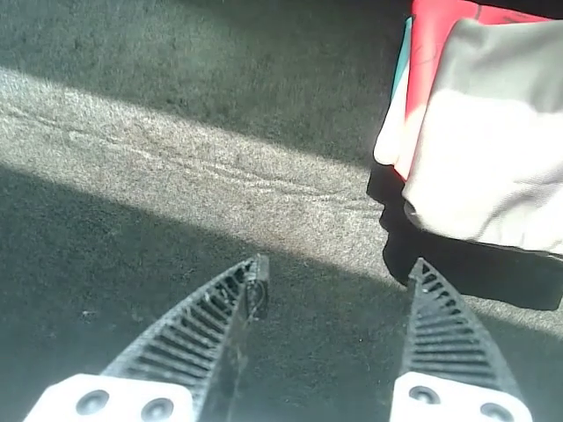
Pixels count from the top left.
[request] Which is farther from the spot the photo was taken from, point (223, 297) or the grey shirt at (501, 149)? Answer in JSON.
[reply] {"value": "grey shirt at (501, 149)"}
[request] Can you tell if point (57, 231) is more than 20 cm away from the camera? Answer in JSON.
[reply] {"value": true}
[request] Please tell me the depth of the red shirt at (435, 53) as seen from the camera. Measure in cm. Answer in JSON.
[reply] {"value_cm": 27.3}
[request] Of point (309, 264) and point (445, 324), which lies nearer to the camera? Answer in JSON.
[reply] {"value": "point (445, 324)"}
